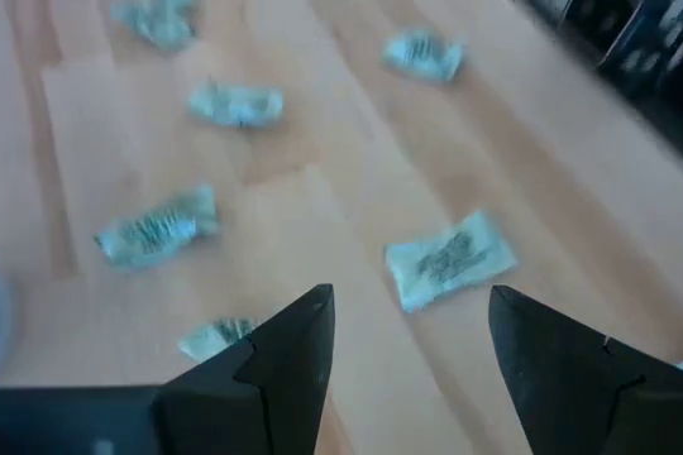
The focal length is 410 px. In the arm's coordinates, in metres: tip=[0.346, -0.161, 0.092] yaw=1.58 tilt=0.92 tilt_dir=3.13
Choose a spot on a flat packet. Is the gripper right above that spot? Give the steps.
Flat packet: pixel (450, 258)
Going straight down, the gripper lands at: (396, 375)
Gap right in the picture ≈ 0.026 m
Gap up in the picture ≈ 0.053 m
Picture right, in the arm's axes = (cos(yaw), sin(yaw)) = (cos(1.58), sin(1.58)) = (-0.009, 1.000)
Picture up, in the arm's axes = (-sin(yaw), cos(yaw)) = (-1.000, -0.009)
Move = gap right · picture right + gap up · picture up = 0.026 · (-0.009, 1.000) + 0.053 · (-1.000, -0.009) = (-0.053, 0.026) m
Target = tip + move = (0.346, -0.161) + (-0.053, 0.026) = (0.293, -0.135) m
Distance to move = √((-0.053)² + 0.026²) = 0.059 m
Lined up (within 0.02 m)? 0.059 ≥ 0.02, so no
